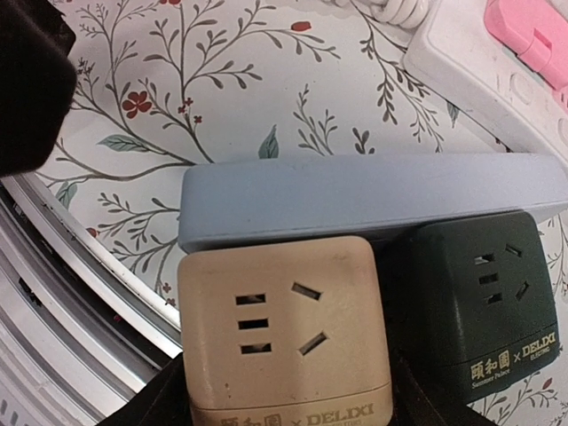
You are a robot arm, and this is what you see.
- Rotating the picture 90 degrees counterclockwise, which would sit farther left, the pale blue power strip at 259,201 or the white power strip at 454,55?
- the white power strip
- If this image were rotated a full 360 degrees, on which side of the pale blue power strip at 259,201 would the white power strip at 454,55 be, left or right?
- right
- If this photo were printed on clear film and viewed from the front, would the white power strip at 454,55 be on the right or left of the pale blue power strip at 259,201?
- right
